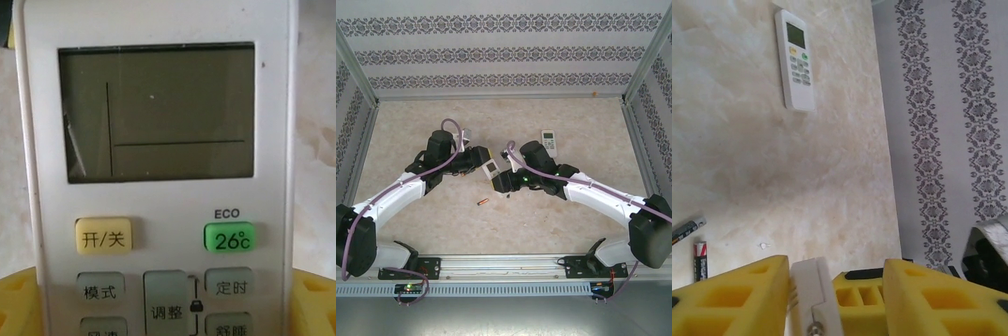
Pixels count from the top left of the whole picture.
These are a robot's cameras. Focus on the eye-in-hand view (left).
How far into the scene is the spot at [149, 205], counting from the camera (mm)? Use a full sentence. The spot at [149, 205] lies at roughly 74 mm from the camera.
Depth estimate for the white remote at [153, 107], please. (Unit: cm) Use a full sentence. In camera coordinates, the white remote at [153, 107] has a depth of 7.1 cm.
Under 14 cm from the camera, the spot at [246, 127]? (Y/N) Y
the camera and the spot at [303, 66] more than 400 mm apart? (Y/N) N
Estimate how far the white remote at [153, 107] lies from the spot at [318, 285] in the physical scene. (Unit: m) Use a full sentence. The direct distance between the spot at [318, 285] and the white remote at [153, 107] works out to 0.053 m.
